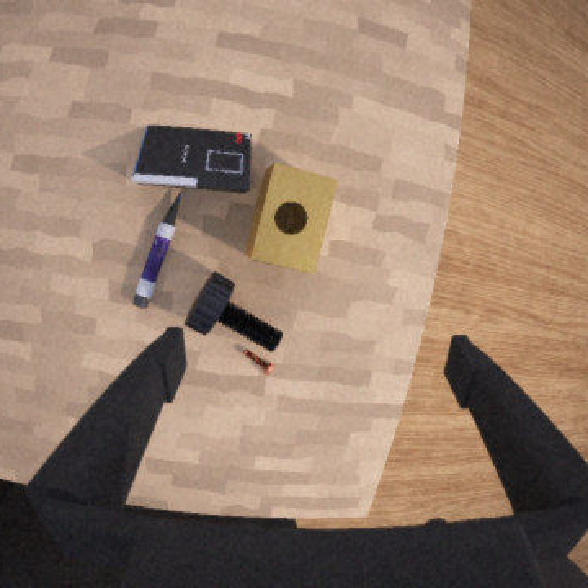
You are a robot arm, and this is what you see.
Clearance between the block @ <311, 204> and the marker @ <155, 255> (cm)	6
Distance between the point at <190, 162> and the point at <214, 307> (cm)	11
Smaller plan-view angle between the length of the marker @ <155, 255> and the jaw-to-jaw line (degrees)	70
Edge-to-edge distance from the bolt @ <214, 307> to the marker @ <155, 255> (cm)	3
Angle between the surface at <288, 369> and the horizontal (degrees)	0
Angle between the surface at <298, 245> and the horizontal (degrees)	0
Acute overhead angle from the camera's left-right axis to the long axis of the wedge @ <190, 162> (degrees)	7
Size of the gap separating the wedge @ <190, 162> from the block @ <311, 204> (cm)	1
